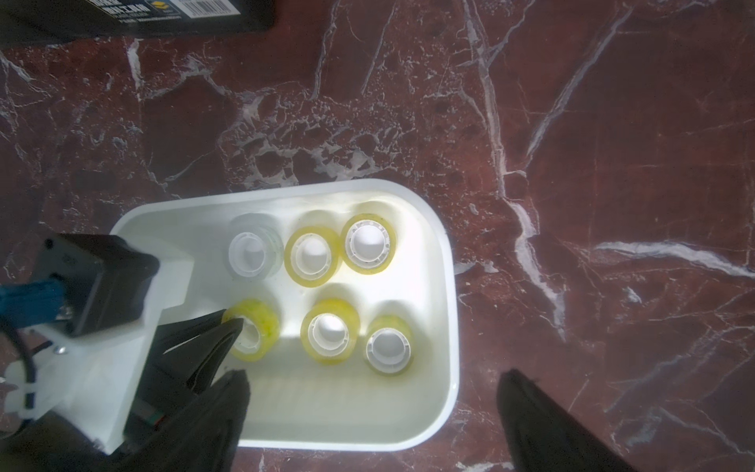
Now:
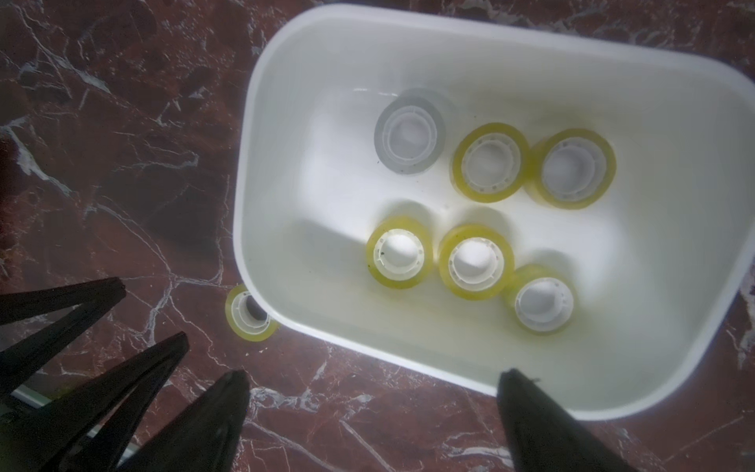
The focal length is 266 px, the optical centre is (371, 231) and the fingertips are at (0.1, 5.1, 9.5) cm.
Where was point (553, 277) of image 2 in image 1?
[388, 325]
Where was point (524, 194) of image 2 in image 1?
[347, 267]
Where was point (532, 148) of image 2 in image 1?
[339, 235]
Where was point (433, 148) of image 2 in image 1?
[267, 258]
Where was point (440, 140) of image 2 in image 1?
[271, 250]
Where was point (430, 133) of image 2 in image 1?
[263, 247]
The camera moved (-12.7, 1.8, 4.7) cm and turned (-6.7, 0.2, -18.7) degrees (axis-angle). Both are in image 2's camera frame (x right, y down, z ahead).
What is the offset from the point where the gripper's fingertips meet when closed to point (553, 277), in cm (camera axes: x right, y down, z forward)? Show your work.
Same point in image 1: (388, 325)
Lens distortion: small
Without the rotation = (388, 325) rotated by (6.7, -0.2, 18.7) degrees = (361, 292)
Disparity in x = 361 - 553 = -192 px
Pixels from centre = 361 - 371 = -10 px
Depth = (focal length * move right - pixels from centre * move ahead) / disparity = (266 * (-12.7) - (-10) * 4.7) / (-192) = (-3378.2 - (-47)) / (-192) = -3331.2 / (-192) = 17.3 cm
Right of the camera: about 11.9 cm
Down from the camera: about 2.8 cm
From the fingertips = (right, down, depth) - fingertips = (11.9, 2.8, 17.3) - (0.1, 5.1, 9.5) = (11.8, -2.3, 7.8) cm
Is that point where the fingertips would close? no
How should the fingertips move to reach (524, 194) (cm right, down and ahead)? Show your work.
Same point in image 1: (347, 267)
Lens distortion: small
Without the rotation = (347, 267) rotated by (6.7, -0.2, 18.7) degrees = (341, 227)
Disparity in x = 341 - 524 = -183 px
Pixels from centre = 341 - 371 = -30 px
Depth = (focal length * move right - pixels from centre * move ahead) / disparity = (266 * (-12.7) - (-30) * 4.7) / (-183) = (-3378.2 - (-141)) / (-183) = -3237.2 / (-183) = 17.7 cm
Right of the camera: about 10.2 cm
Down from the camera: about -2.3 cm
From the fingertips = (right, down, depth) - fingertips = (10.2, -2.3, 17.7) - (0.1, 5.1, 9.5) = (10.1, -7.4, 8.2) cm
Is that point where the fingertips would close? no
